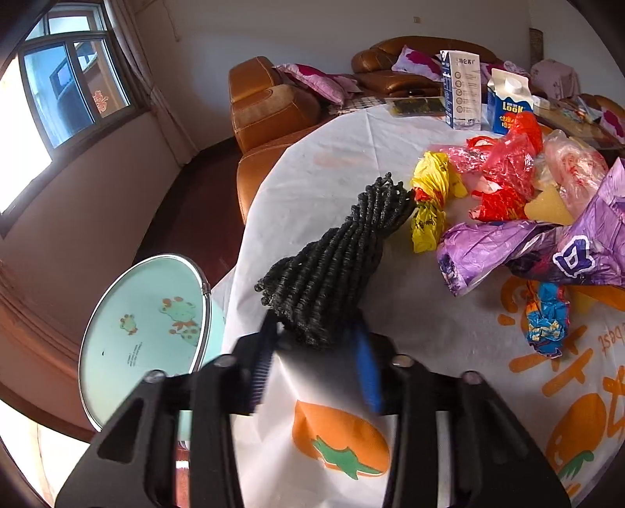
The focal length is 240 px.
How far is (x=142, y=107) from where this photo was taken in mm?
1486

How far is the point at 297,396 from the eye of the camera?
10.3 centimetres

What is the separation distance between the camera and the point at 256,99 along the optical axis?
100.2 cm

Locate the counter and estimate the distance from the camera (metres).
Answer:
(312,172), 0.257 metres

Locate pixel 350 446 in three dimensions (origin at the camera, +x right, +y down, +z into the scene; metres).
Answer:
(0.017, 0.087, 0.084)

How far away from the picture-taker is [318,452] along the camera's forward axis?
103 mm

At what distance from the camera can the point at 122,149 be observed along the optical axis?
121.9cm

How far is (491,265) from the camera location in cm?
9.5

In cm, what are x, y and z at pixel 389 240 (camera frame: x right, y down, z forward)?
(5.5, -1.2, 16.8)

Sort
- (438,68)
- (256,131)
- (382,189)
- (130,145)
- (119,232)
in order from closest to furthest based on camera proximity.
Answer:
(382,189), (256,131), (119,232), (130,145), (438,68)

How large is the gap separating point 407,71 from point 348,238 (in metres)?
2.278

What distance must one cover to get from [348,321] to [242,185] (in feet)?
2.731

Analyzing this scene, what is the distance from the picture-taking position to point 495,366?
9.0 cm

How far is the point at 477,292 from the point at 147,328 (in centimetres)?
39.8

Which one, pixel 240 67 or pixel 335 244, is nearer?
pixel 335 244

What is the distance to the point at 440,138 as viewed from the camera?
27.0cm

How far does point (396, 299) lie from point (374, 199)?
0.064 m

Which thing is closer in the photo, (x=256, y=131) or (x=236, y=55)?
(x=256, y=131)
